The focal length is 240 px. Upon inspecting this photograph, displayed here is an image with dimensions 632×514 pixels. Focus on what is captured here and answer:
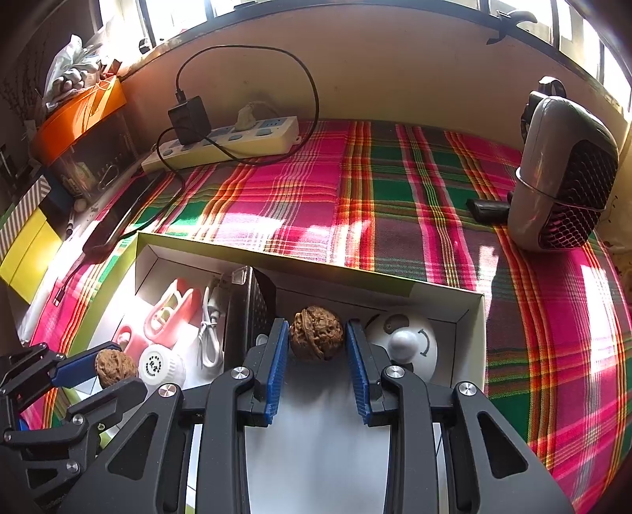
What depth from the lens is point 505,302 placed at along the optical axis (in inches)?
5.07

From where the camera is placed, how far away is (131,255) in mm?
156

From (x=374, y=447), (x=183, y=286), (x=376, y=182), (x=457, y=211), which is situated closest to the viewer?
(x=374, y=447)

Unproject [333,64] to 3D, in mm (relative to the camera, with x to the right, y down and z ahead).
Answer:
(29, -289, 261)

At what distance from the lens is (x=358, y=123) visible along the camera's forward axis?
31.3 centimetres

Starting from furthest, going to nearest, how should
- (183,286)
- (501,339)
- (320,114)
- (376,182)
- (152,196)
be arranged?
(320,114), (152,196), (376,182), (183,286), (501,339)

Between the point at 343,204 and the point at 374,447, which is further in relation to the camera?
the point at 343,204

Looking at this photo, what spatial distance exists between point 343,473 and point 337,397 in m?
0.043

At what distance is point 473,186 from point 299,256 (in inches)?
7.74

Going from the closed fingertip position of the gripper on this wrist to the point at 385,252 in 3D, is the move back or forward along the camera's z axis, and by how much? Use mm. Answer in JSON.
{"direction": "forward", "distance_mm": 36}

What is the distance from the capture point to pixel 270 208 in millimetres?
209

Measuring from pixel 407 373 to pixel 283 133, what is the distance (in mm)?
274

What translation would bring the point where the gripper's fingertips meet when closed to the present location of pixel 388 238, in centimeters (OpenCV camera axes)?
(5.4, -5.6, 4.3)

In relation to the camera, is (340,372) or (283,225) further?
(283,225)

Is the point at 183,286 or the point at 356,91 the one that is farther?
the point at 356,91

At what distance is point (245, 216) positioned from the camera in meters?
0.203

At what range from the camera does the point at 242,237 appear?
0.609 ft

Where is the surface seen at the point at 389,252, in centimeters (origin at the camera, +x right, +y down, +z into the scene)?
(5.3, -0.9, 16.5)

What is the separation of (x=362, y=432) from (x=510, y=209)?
0.633 ft

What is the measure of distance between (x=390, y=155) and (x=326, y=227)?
0.458ft

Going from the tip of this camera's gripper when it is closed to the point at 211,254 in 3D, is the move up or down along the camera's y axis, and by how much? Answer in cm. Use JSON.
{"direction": "up", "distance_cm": 4.3}

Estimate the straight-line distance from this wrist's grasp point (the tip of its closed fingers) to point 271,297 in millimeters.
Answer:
34

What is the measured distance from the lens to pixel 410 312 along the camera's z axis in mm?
116

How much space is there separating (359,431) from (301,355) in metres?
0.050

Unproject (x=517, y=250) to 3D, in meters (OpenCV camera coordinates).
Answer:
(0.171, -0.013, 0.152)

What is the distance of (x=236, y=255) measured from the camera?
0.137 metres

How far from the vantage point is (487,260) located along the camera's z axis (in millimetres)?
151
